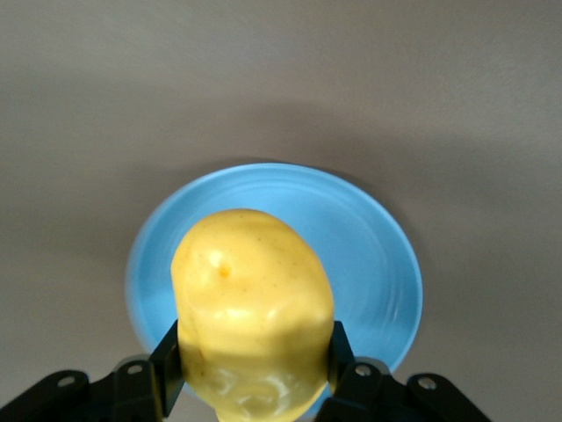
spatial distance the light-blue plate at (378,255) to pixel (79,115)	213 millimeters
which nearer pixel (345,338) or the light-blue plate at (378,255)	Pixel (345,338)
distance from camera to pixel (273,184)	211 millimeters
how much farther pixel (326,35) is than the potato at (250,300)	76 millimeters
